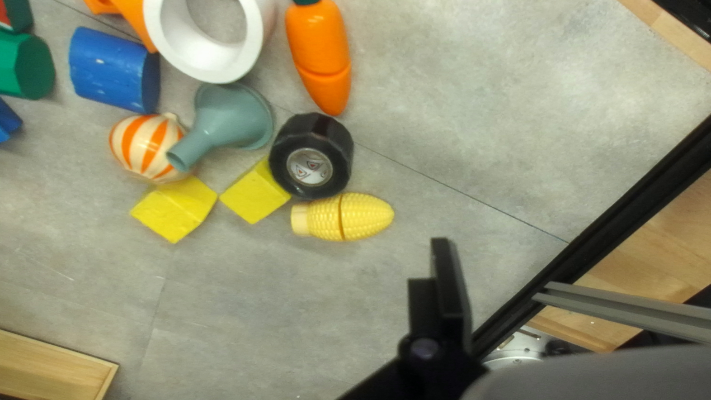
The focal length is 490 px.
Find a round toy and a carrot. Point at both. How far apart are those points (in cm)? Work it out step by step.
Round toy: at (143, 149), depth ≈ 30.9 cm
Carrot: at (322, 53), depth ≈ 27.9 cm
Offset across the image ≈ 12.9 cm
Depth offset = 30.9 - 27.9 = 3.0 cm
Total distance = √(offset across the image² + depth offset²) = √(12.9² + 3.0²) = 13.2 cm
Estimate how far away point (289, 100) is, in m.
0.33
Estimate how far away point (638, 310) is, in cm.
38.2
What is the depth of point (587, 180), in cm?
37.2
